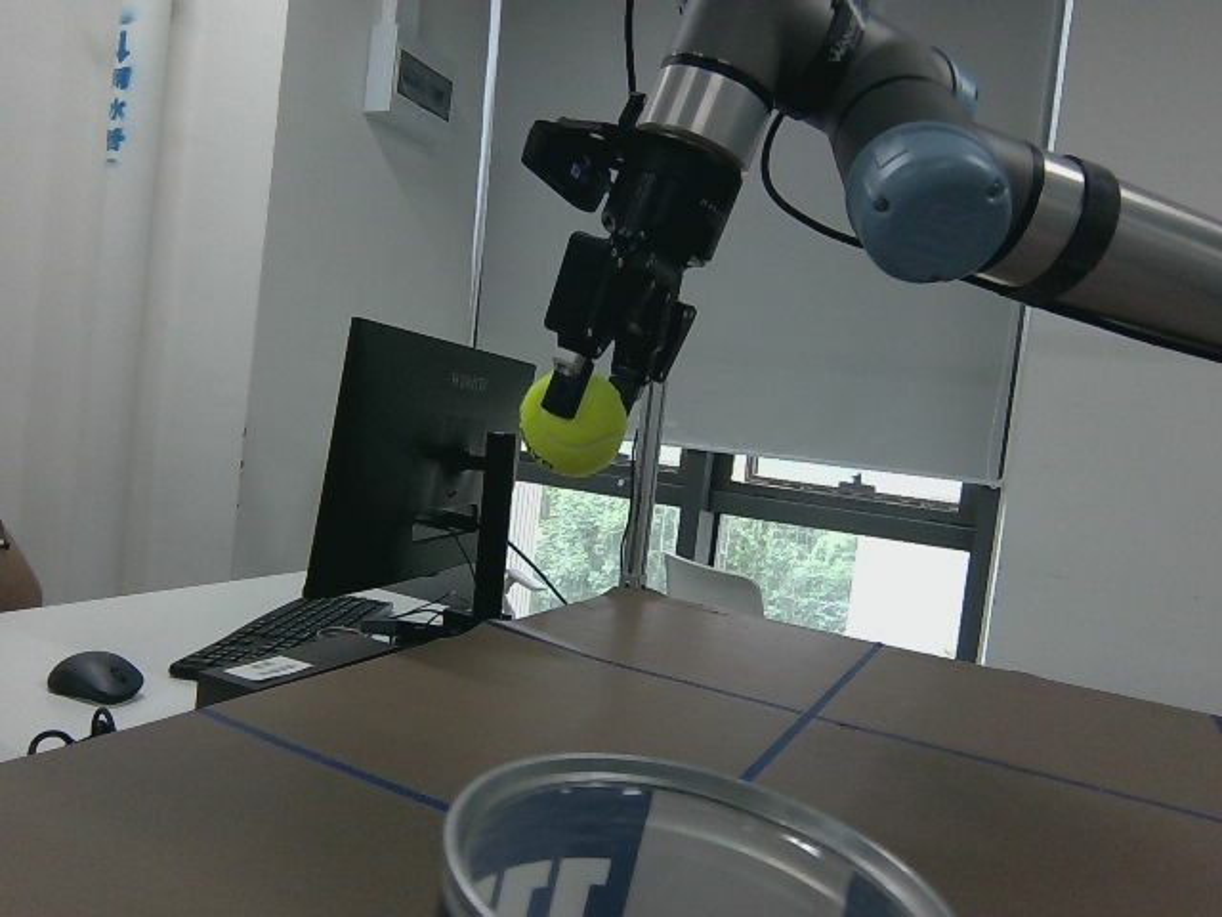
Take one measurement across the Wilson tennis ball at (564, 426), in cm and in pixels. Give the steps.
Real size: about 6.2 cm
Endpoints: (520, 426), (625, 426)
Size in pixels = 625 - 520 = 105 px
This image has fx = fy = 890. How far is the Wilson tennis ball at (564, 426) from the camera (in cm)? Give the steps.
Distance from the camera = focal length * real size / size in pixels = 890 * 6.2 / 105 = 52.6 cm
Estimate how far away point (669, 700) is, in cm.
87.9
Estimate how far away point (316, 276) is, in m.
2.243
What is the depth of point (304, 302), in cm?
221.6
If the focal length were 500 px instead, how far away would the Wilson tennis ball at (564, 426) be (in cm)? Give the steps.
Distance from the camera = focal length * real size / size in pixels = 500 * 6.2 / 105 = 29.5 cm
